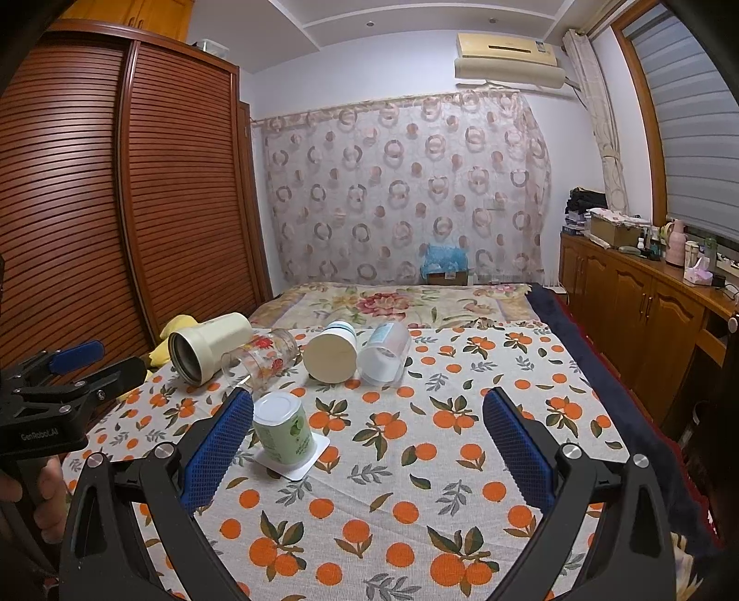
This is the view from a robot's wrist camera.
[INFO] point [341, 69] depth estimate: 1.72 m.
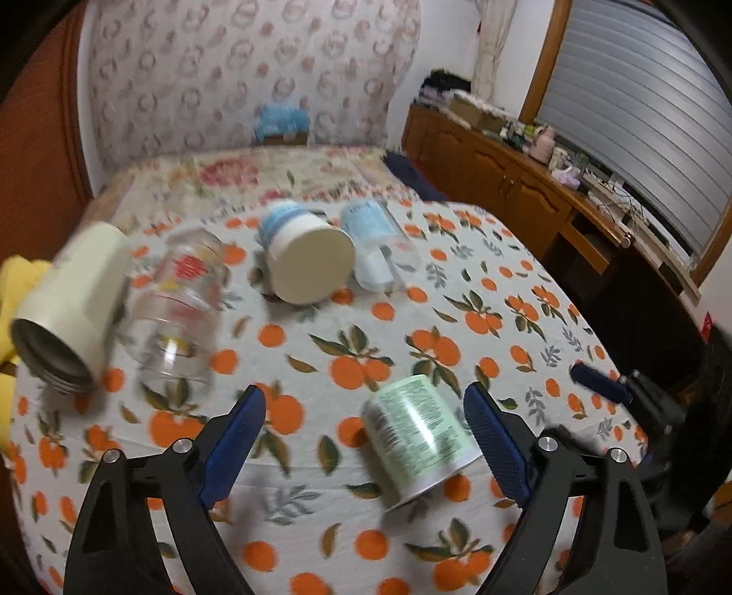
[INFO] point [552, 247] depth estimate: 1.12 m.
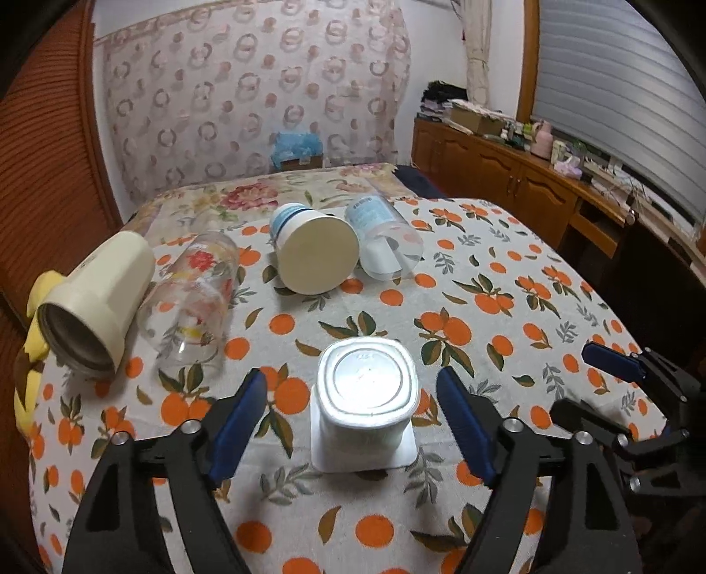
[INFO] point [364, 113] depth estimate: 1.71 m.
